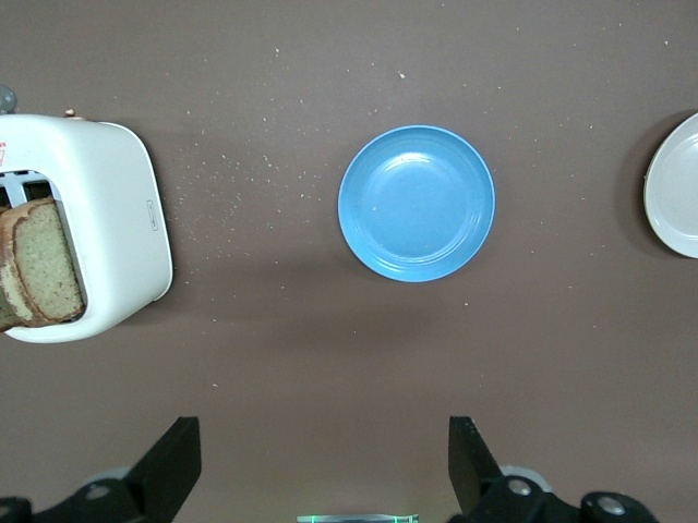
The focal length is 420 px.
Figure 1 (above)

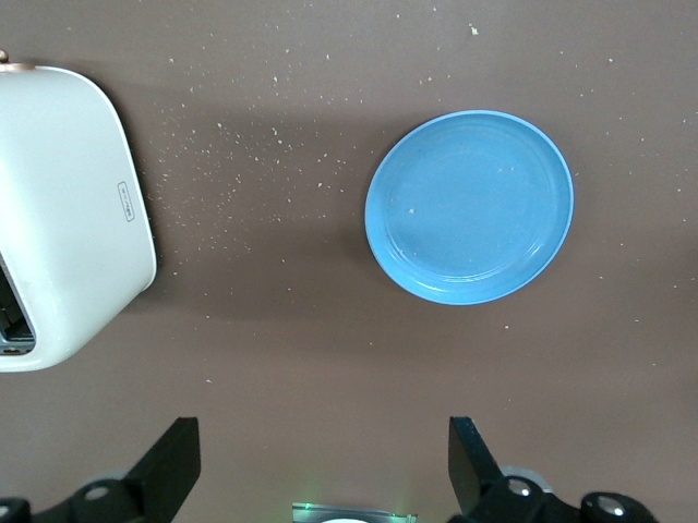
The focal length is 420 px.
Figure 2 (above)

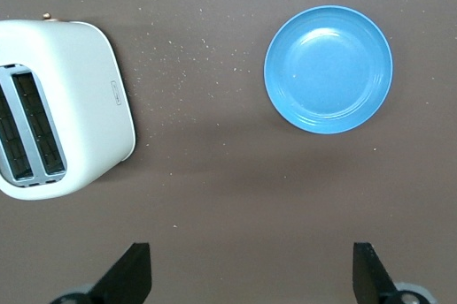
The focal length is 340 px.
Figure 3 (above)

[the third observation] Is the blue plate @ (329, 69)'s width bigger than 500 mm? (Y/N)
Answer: N
